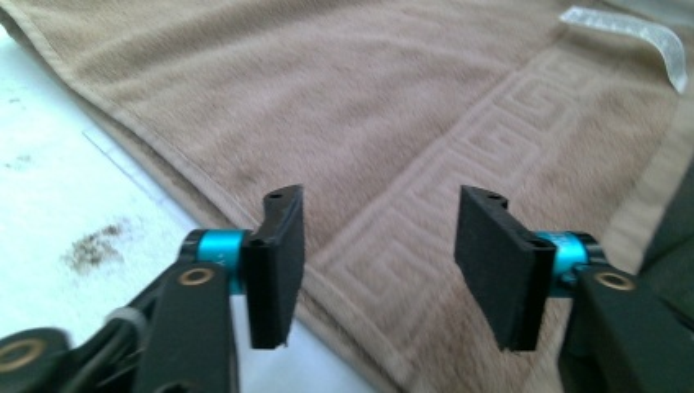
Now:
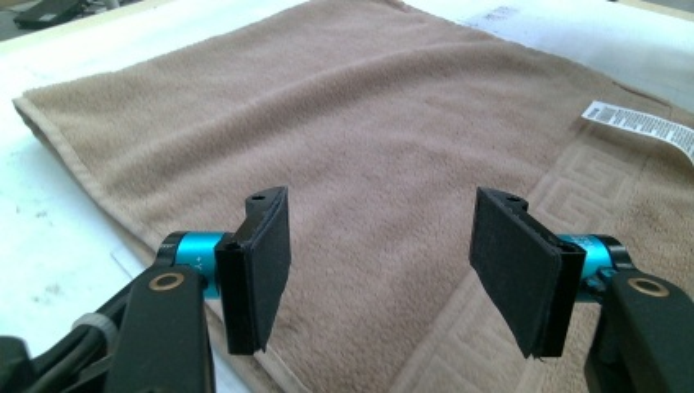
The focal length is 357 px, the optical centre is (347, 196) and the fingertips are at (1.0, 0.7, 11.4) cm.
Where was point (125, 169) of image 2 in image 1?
[97, 56]
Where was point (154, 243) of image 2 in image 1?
[125, 119]
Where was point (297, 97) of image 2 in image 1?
[272, 1]
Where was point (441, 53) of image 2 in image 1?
out of view
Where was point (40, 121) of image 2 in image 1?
[9, 9]
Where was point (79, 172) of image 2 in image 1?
[50, 58]
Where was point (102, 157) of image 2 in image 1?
[75, 47]
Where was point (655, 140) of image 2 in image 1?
[631, 38]
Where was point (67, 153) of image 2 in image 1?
[38, 39]
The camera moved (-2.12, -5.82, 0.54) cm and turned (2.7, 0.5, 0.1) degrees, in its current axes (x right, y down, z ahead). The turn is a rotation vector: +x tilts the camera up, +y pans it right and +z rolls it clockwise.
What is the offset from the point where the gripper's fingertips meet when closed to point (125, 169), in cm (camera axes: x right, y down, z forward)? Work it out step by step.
Same point in image 1: (97, 56)
Lens distortion: small
With the camera's turn undone = (97, 56) rotated by (-2.7, -0.5, -0.1) degrees = (96, 75)
Disparity in y = 75 - 169 = -94 px
Pixels from centre = 75 - 196 = -121 px
Depth = (focal length * move down - pixels from centre * move ahead) / disparity = (357 * (-5.82) - (-121) * 0.54) / (-94) = (-2077.74 - (-65.34)) / (-94) = -2012.4 / (-94) = 21.4 cm
Right of the camera ~ -13.5 cm
Down from the camera ~ -1.6 cm
Offset = (right, down, depth) - fingertips = (-13.5, -1.6, 21.4) - (1.0, 0.7, 11.4) = (-14.5, -2.3, 10.0) cm
Between the fingers? no
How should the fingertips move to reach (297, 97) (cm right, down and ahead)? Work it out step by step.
Same point in image 1: (272, 1)
Lens distortion: small
With the camera's turn undone = (272, 1) rotated by (-2.7, -0.5, -0.1) degrees = (270, 22)
Disparity in y = 22 - 97 = -75 px
Pixels from centre = 22 - 196 = -174 px
Depth = (focal length * move down - pixels from centre * move ahead) / disparity = (357 * (-5.82) - (-174) * 0.54) / (-75) = (-2077.74 - (-93.96)) / (-75) = -1983.78 / (-75) = 26.5 cm
Right of the camera = (x - centre x) * depth / focal length = (297 - 347) * 26.5 / 357 = -3.7 cm
Down from the camera = (y - centre y) * depth / focal length = (97 - 196) * 26.5 / 357 = -7.3 cm
Offset = (right, down, depth) - fingertips = (-3.7, -7.3, 26.5) - (1.0, 0.7, 11.4) = (-4.7, -8.0, 15.1) cm
Between the fingers? no
